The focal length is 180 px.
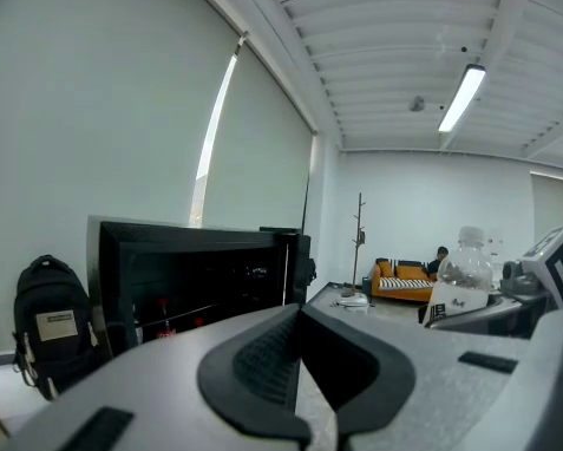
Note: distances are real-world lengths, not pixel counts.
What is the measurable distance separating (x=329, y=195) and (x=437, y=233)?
2.10 metres

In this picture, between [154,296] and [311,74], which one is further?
[311,74]

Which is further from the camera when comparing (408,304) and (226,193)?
(408,304)

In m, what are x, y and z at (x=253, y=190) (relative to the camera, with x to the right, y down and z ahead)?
(-0.243, -0.295, 1.490)

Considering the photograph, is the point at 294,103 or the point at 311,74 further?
the point at 294,103

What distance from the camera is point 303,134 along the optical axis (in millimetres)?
2304

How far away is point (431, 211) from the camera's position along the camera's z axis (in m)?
2.54

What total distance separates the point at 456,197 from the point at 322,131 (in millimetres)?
2730

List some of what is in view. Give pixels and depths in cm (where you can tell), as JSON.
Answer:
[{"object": "fridge", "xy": [195, 275], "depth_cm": 58.3}, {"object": "bottle", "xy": [467, 275]}]

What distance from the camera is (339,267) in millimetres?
3216

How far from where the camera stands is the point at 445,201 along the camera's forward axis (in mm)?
2429

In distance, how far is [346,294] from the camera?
2200 millimetres

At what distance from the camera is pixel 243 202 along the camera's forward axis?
140.0cm

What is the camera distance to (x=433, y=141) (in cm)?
242.5

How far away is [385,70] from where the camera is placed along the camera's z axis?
4.590 feet

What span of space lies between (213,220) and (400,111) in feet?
9.50

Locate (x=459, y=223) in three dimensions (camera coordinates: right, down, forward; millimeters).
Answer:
(3189, -9, 2300)

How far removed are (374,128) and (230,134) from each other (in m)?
2.69
